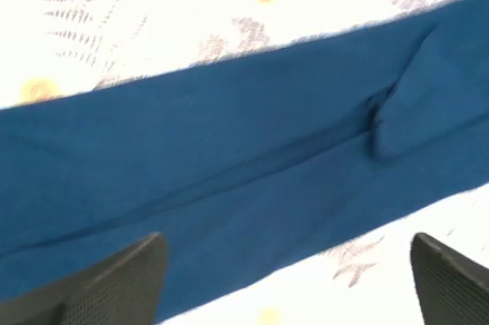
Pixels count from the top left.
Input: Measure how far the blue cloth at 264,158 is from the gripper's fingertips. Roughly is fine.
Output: About 28 cm
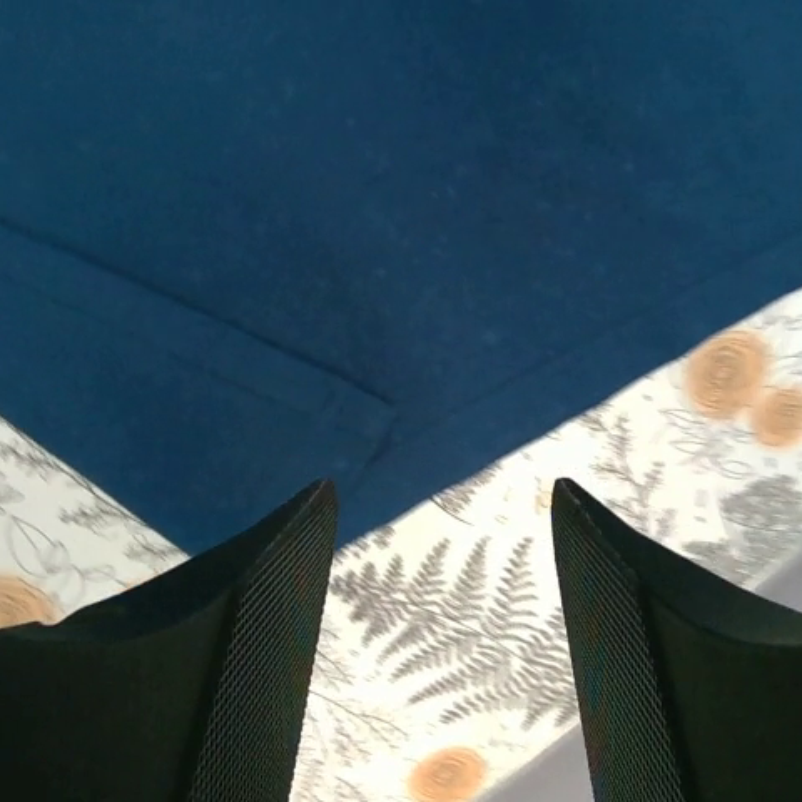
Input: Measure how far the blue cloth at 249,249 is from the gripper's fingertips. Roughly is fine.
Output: About 12 cm
